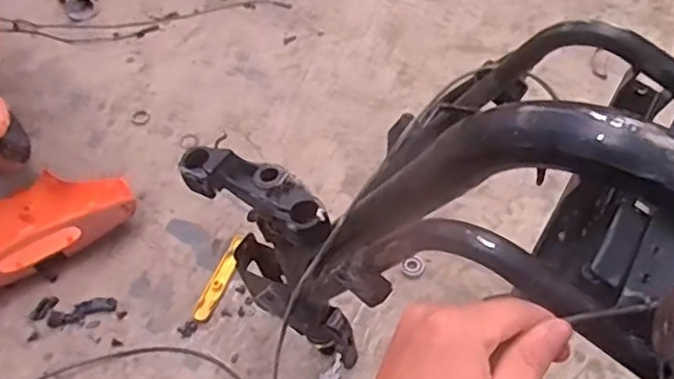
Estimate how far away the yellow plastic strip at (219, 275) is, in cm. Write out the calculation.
Edges: (242, 237), (194, 322)
Actual size: about 14.9 cm
Size in the image = sqrt((242 - 194)^2 + (322 - 237)^2) = 98 px
Focal length: about 640 px
Depth = focal length * actual size / size in the image = 640 * 14.9 / 98 = 97.3 cm
